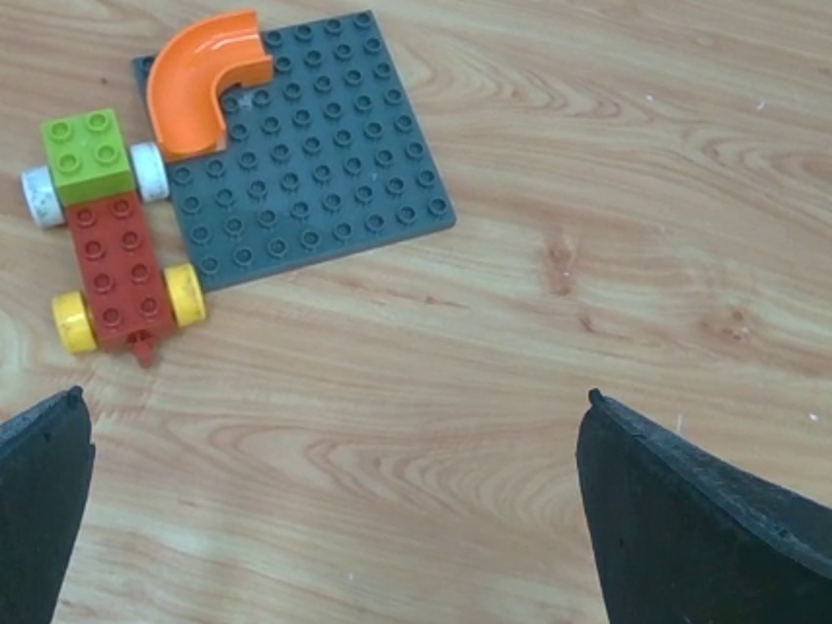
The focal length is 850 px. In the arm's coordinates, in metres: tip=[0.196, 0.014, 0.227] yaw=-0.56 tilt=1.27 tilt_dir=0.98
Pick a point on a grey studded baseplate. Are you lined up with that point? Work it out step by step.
Grey studded baseplate: at (318, 190)
Going straight down, the gripper lands at: (283, 550)
Offset right in the picture ≈ 0.010 m
Offset up in the picture ≈ 0.166 m
Picture right, in the arm's axes = (cos(yaw), sin(yaw)) = (cos(-0.56), sin(-0.56)) = (0.847, -0.531)
Picture up, in the arm's axes = (-sin(yaw), cos(yaw)) = (0.531, 0.847)
Move = offset right × picture right + offset up × picture up = 0.010 × (0.847, -0.531) + 0.166 × (0.531, 0.847) = (0.097, 0.135) m
Goal = tip + move = (0.196, 0.014) + (0.097, 0.135) = (0.293, 0.149) m
Distance to move = √(0.097² + 0.135²) = 0.166 m
Lined up (within 0.02 m)? 0.166 ≥ 0.02, so no
